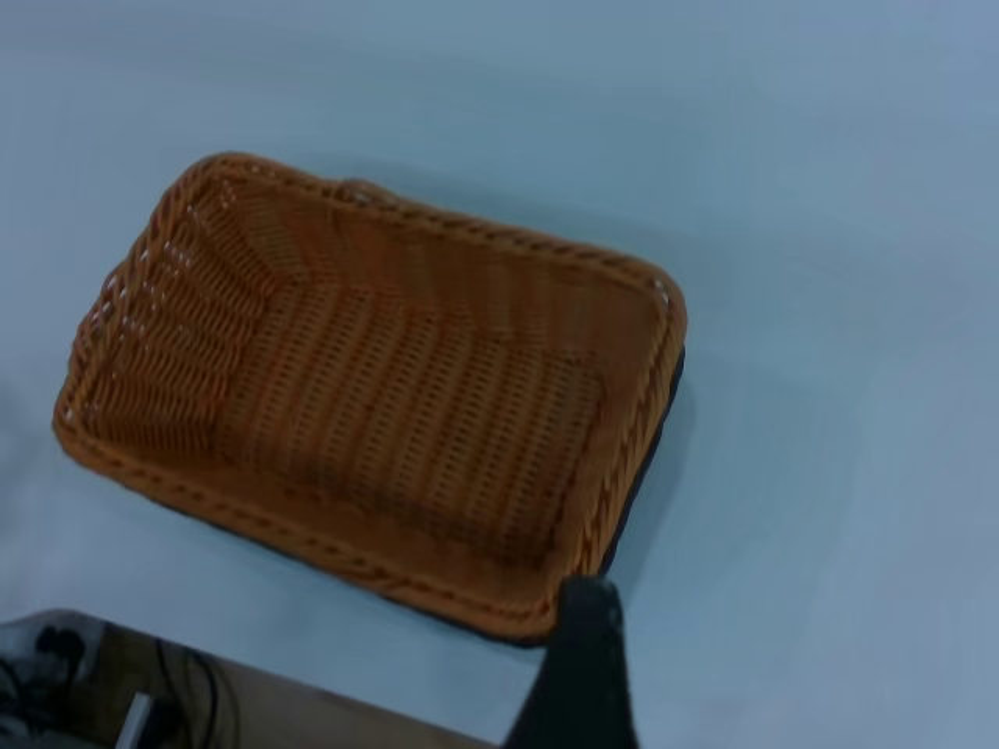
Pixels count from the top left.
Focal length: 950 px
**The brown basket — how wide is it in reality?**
20.1 cm

